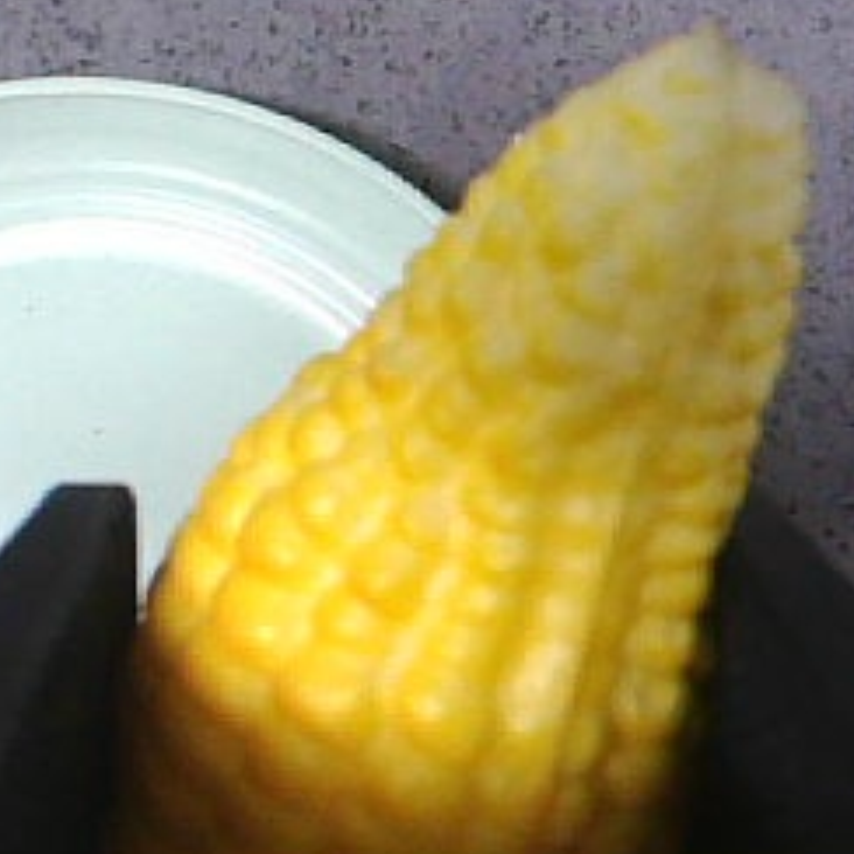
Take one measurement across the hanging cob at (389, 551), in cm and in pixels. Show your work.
Real span ≈ 3.1 cm
Opposite edges: (195, 513), (706, 614)
Apparent span = √((706 - 195)² + (614 - 513)²) = 521 px
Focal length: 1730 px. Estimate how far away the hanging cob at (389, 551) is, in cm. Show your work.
Distance = focal length × real span / apparent span = 1730 × 3.1 / 521 = 10.3 cm
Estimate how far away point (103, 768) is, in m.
0.102
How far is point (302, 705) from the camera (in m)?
0.094
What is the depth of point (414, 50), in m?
0.362
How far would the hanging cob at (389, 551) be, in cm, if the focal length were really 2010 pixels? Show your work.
Distance = focal length × real span / apparent span = 2010 × 3.1 / 521 = 12.0 cm
